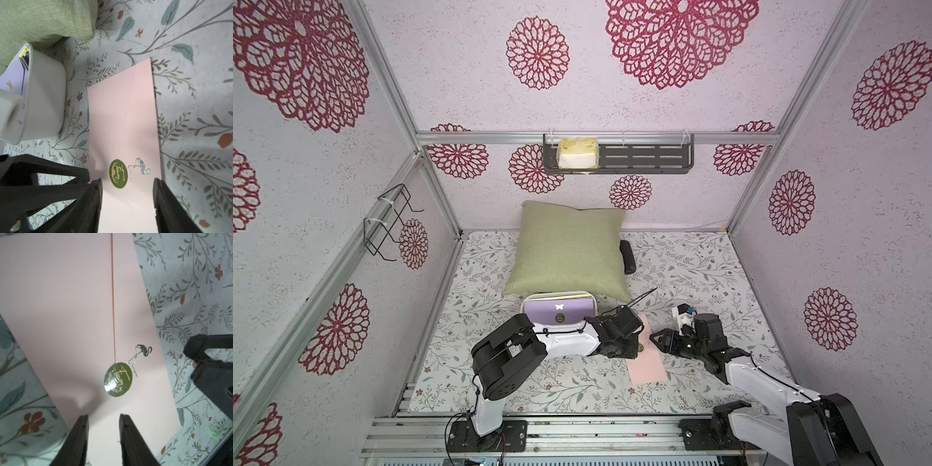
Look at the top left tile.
Could you work out how far sideways the hand has to go to line up with the white box at (47,96)? Use a full sentence.
The lateral move that lines the hand up with the white box at (47,96) is 13.1 centimetres to the left.
Up or down in the image to point at the white box at (47,96)? Use a full sentence.
The gripper, to aim squarely at the white box at (47,96), must move in the image up.
how much further forward from the jaw tips to the white box at (47,96)
Use a full sentence.
The forward offset of the white box at (47,96) from the gripper's fingertips along the gripper's pointing direction is 13.7 centimetres.
